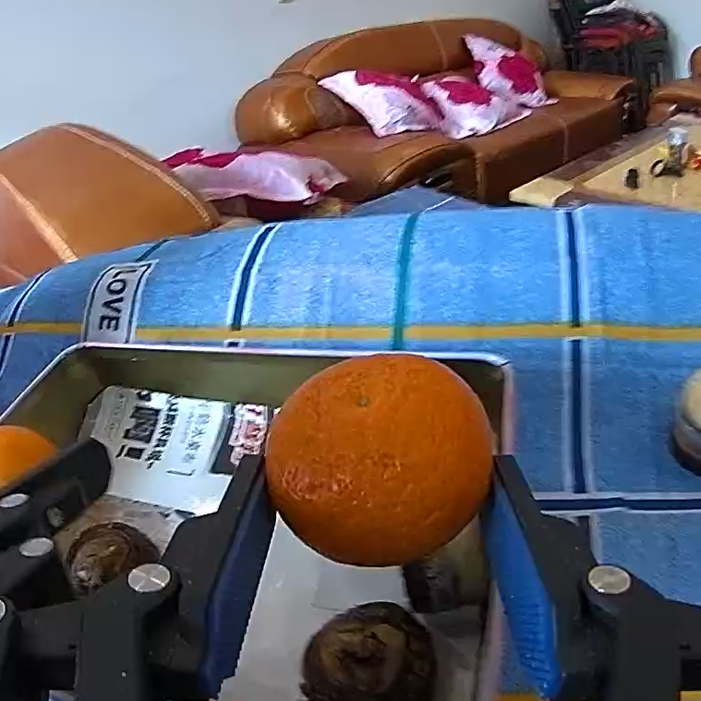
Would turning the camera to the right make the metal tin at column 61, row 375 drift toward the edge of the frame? yes
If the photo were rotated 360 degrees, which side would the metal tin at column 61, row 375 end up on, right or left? left
